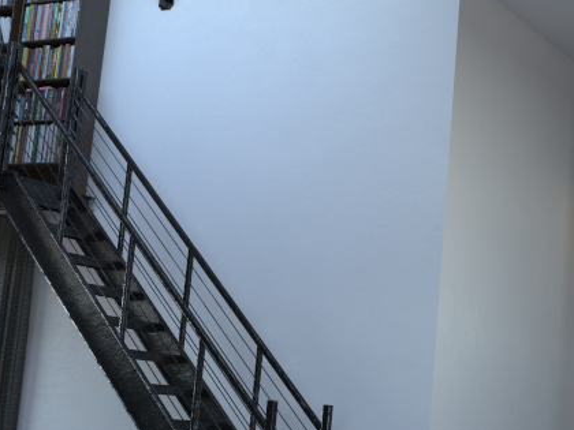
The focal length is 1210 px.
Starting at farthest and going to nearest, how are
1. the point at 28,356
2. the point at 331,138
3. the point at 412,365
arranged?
the point at 28,356 → the point at 331,138 → the point at 412,365

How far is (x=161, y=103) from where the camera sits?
25.9ft

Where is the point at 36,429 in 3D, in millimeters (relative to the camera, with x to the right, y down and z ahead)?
(-1657, 1416, 7989)

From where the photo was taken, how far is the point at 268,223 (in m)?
7.31

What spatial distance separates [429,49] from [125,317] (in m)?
2.29

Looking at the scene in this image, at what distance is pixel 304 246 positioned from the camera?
23.5 feet

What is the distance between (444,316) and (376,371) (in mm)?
485

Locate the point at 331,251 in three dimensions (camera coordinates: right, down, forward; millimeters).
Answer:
(251, 210, 7054)

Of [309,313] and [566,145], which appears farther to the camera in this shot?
[566,145]

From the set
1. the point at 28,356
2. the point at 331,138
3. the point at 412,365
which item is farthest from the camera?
the point at 28,356

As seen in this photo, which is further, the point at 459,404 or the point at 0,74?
the point at 0,74

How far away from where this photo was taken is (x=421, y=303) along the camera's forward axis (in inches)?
264

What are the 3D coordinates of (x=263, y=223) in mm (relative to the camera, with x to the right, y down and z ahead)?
(-147, 48, 7330)

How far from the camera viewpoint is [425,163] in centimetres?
684

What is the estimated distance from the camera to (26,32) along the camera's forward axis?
8.28 meters

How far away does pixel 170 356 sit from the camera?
707cm

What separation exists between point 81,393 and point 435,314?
2509 millimetres

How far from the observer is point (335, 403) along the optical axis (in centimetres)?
688

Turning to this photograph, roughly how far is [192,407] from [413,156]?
6.29 ft

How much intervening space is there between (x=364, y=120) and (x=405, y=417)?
5.56 ft

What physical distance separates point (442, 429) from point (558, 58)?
287 cm

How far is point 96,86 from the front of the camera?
8179 millimetres
